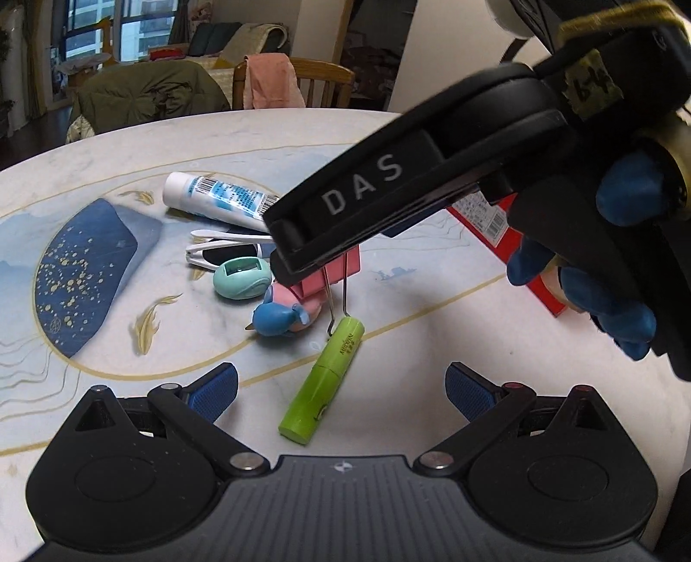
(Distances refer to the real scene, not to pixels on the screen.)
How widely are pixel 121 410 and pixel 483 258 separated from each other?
32.6 cm

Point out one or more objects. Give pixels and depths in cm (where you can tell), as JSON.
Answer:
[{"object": "green stick", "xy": [322, 381], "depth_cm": 17.2}, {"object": "clip", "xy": [346, 264]}]

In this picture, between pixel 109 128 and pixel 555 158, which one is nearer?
pixel 555 158

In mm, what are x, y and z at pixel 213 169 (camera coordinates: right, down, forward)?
(-148, -138, 336)

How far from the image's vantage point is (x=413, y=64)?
1001 millimetres

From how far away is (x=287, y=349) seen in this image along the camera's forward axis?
19.8cm

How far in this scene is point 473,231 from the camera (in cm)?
34.2

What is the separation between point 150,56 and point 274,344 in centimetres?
378.4

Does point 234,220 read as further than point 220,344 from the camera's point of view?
Yes

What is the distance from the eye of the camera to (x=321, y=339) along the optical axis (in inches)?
8.21

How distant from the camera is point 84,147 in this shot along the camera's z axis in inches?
13.56

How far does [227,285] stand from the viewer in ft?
0.665

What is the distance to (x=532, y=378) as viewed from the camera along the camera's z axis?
8.49 inches

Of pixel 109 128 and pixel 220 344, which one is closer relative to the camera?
pixel 220 344

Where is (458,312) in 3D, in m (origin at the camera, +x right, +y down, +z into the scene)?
(0.094, 0.019, 0.250)

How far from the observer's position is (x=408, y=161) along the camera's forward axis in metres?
0.071

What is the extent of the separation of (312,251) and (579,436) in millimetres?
88

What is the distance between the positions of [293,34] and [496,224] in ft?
6.766
